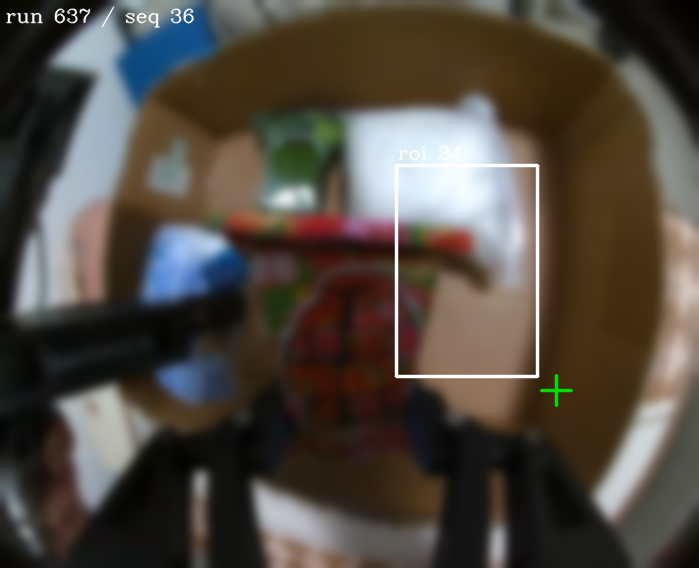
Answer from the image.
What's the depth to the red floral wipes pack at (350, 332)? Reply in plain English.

Along the camera's viewing axis, the red floral wipes pack at (350, 332) is 80 millimetres out.

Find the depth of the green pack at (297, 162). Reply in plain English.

From the viewpoint of this photo, the green pack at (297, 162) is 167 millimetres away.

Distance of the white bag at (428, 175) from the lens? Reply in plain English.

The white bag at (428, 175) has a depth from the camera of 133 millimetres.

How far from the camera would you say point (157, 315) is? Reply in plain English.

In camera coordinates, point (157, 315) has a depth of 74 millimetres.

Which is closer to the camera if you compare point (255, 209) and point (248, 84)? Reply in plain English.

Of point (248, 84) and point (255, 209), the one nearer the lens is point (248, 84).

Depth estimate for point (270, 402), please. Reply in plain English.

From the viewpoint of this photo, point (270, 402) is 85 millimetres away.

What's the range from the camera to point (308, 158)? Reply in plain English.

The distance between the camera and point (308, 158) comes out to 168 millimetres.

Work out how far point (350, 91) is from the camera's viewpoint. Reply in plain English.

Measured from the camera, point (350, 91) is 151 millimetres away.

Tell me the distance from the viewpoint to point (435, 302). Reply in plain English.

The range from the camera to point (435, 302) is 196 millimetres.

